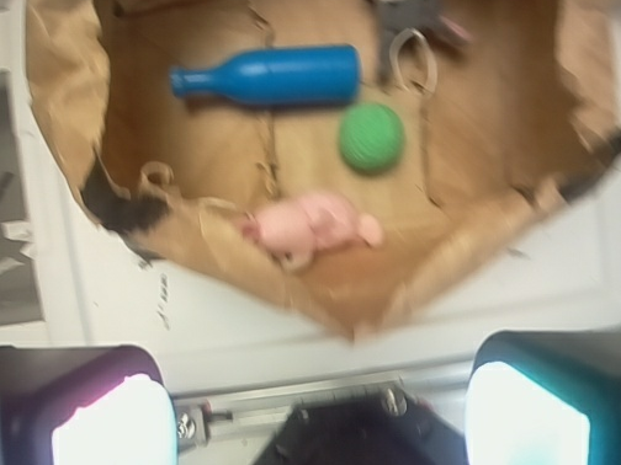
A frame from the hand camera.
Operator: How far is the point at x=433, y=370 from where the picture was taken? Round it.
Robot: It's roughly 27 centimetres from the lens.
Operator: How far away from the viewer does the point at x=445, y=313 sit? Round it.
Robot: Somewhere near 27 centimetres.
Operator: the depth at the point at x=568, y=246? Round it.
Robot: Estimated at 27 centimetres.
